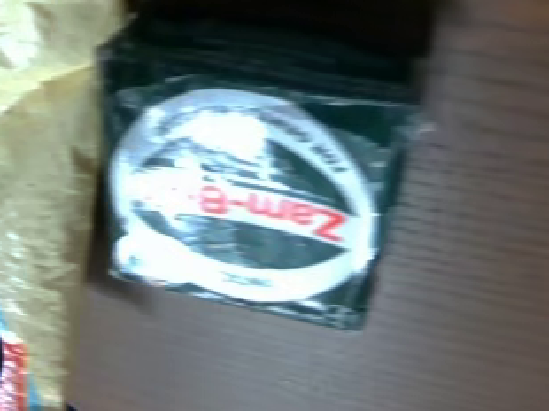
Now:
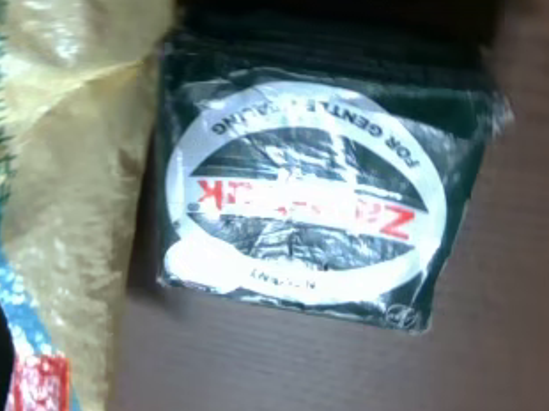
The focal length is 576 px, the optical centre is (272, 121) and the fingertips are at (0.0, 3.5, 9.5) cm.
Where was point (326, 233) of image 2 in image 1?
[264, 233]
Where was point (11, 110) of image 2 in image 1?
out of view
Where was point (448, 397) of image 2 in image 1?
[402, 396]
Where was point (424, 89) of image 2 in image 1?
[347, 99]
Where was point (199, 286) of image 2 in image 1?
[150, 279]
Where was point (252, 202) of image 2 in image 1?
[193, 202]
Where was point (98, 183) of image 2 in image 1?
[51, 179]
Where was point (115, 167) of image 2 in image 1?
[68, 164]
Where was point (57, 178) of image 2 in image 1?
[12, 173]
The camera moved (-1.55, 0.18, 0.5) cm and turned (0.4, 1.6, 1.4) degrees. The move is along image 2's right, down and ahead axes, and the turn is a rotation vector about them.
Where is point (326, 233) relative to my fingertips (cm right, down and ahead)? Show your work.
Match in image 1: (264, 233)
Lens distortion: small
With the camera's turn undone = (264, 233) rotated by (-0.4, -1.6, -1.4) degrees = (251, 238)
Parallax in x = 251 - 326 = -75 px
Pixels from centre = 251 - 272 = -21 px
Depth = (focal length * move right - pixels from centre * move ahead) / parallax = (576 * (-1.55) - (-21) * 0.5) / (-75) = (-892.8 - (-10.5)) / (-75) = -882.3 / (-75) = 11.8 cm
Right of the camera = (x - centre x) * depth / focal length = (326 - 272) * 11.8 / 576 = 1.1 cm
Down from the camera = (y - centre y) * depth / focal length = (233 - 121) * 11.8 / 576 = 2.3 cm
Offset = (right, down, depth) - fingertips = (1.1, 2.3, 11.8) - (0.0, 3.5, 9.5) = (1.1, -1.2, 2.3) cm
Is that point where the fingertips would close? no
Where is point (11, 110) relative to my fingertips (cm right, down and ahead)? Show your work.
Match in image 1: out of view, so can't triangulate
Depth by eye: about 11.2 cm
Right of the camera = (x - centre x) * depth / focal length = (11 - 272) * 11.2 / 576 = -5.1 cm
Down from the camera = (y - centre y) * depth / focal length = (110 - 121) * 11.2 / 576 = -0.2 cm
Offset = (right, down, depth) - fingertips = (-5.1, -0.2, 11.2) - (0.0, 3.5, 9.5) = (-5.1, -3.7, 1.7) cm
Is that point where the fingertips would close? no
